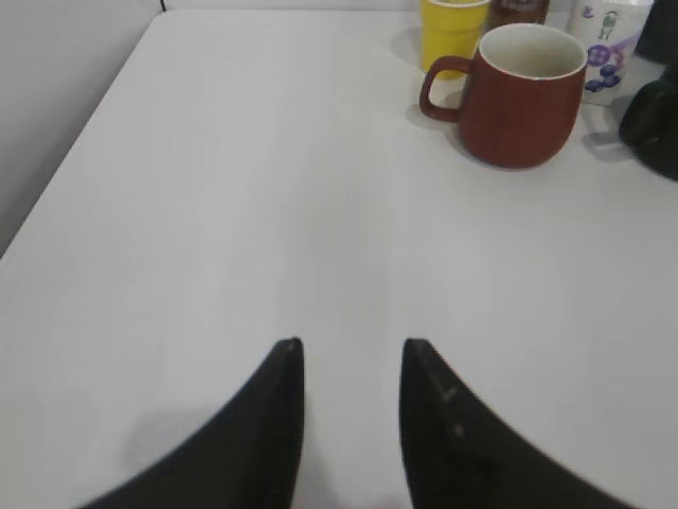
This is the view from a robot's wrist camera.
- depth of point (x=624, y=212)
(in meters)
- 0.38 meters.
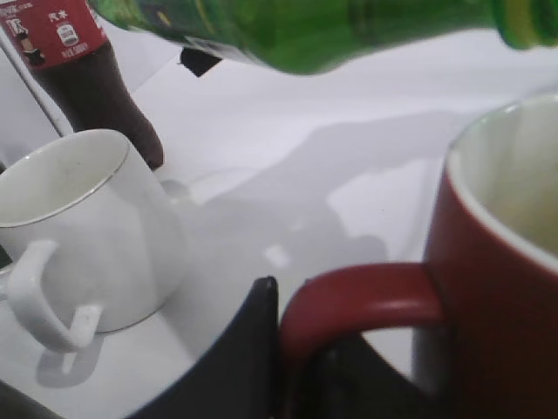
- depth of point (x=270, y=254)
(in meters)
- 0.27 meters.
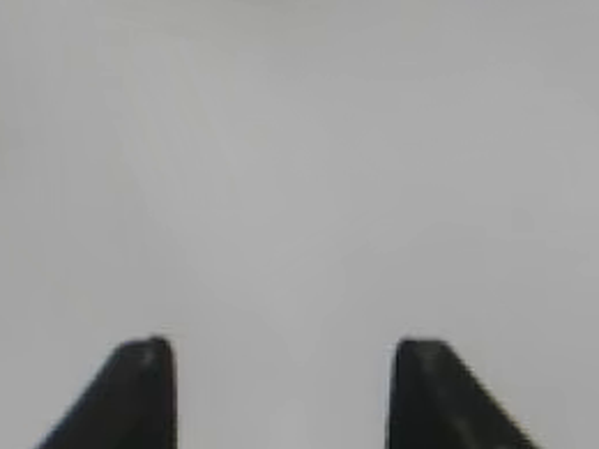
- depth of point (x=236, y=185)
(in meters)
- 0.36 meters.
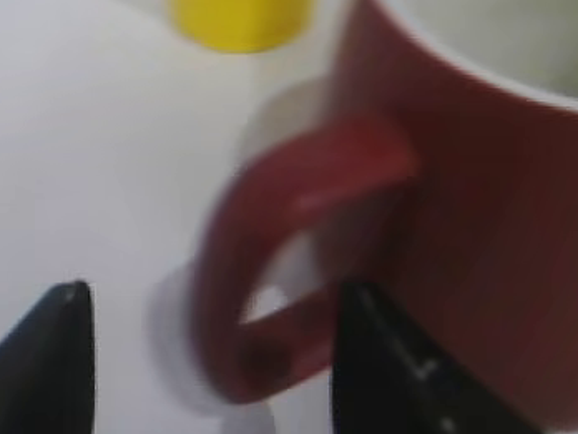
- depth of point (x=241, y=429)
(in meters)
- 0.17 meters.
